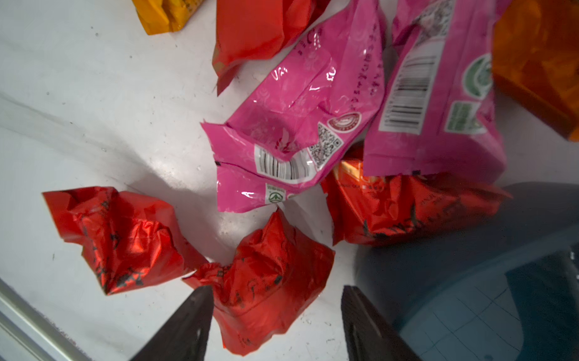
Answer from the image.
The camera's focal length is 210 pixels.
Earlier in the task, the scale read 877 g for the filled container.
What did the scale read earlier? The scale read 877 g.
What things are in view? Shiny red, pink and orange packets, a dark blue-grey container, and gripper fingers.
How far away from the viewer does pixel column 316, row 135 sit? 0.104 m
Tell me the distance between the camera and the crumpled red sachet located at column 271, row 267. 0.108 m
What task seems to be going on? Picking up small shiny packets.
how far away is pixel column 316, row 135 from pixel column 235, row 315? 0.092 m
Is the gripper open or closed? The gripper is open, with a gap between its two fingers.
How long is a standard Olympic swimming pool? A standard Olympic swimming pool is 50 metres long.
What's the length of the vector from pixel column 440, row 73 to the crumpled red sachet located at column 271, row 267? 0.107 m
